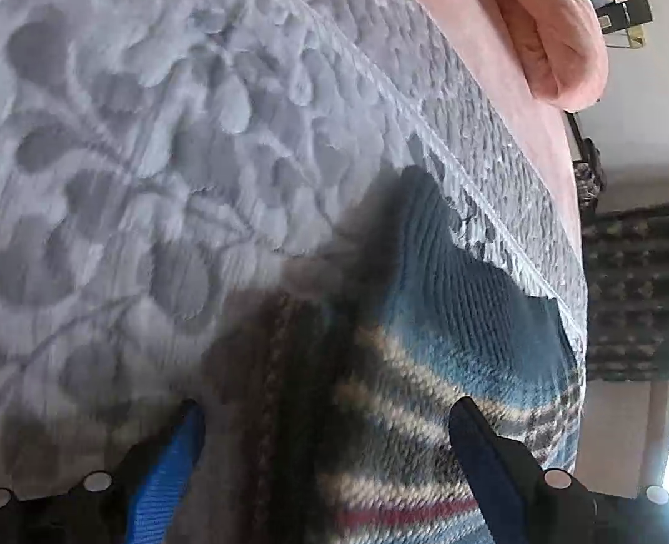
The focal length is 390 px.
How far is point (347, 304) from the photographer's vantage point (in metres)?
0.15

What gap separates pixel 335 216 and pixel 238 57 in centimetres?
7.4

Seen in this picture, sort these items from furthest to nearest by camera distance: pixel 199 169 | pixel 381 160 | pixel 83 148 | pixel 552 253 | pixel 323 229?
1. pixel 552 253
2. pixel 381 160
3. pixel 323 229
4. pixel 199 169
5. pixel 83 148

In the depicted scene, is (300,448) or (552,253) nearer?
(300,448)

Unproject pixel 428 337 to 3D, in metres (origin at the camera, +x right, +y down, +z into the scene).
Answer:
(0.037, 0.026, 0.148)

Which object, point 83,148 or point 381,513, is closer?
point 83,148

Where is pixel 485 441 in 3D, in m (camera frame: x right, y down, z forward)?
(0.040, 0.043, 0.088)

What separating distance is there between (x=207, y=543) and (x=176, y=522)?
0.01 metres

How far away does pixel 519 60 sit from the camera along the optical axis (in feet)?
1.78

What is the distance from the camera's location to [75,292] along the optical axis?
0.08 m

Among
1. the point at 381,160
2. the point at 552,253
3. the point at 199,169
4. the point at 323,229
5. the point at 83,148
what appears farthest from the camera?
the point at 552,253

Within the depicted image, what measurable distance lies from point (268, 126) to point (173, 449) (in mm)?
110

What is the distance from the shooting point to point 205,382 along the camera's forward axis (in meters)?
0.10

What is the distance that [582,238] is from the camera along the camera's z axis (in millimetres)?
2279

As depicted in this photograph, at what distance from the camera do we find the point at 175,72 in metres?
0.10

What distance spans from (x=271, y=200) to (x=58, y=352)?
0.08m

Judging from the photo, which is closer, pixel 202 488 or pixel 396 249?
pixel 202 488

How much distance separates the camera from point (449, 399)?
152mm

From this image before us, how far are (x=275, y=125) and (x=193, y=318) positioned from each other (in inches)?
3.00

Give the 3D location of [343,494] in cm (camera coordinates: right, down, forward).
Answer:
(0.3, 6.7, 10.2)

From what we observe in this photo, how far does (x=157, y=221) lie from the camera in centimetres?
9.9

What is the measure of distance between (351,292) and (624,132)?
96.52 inches

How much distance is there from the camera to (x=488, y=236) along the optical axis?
0.940 feet
